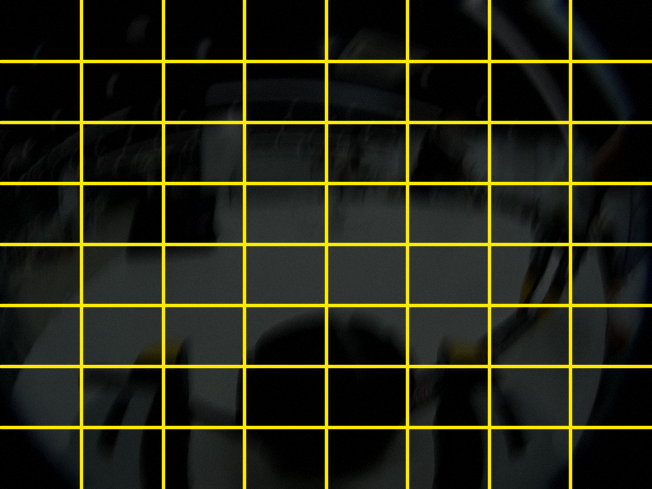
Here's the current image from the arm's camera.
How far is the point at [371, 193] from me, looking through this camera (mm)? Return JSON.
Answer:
{"estimate_mm": 3570}
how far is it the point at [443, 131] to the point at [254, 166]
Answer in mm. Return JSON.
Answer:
{"estimate_mm": 1318}
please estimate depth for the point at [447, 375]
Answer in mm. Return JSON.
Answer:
{"estimate_mm": 73}
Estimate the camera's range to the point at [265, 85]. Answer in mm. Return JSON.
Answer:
{"estimate_mm": 2864}
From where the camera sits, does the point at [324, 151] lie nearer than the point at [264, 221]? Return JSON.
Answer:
{"estimate": false}
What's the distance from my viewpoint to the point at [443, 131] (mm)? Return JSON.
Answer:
{"estimate_mm": 1200}
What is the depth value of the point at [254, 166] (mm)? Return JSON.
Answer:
{"estimate_mm": 1129}
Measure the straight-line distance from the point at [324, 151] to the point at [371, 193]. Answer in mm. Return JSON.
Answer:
{"estimate_mm": 2146}
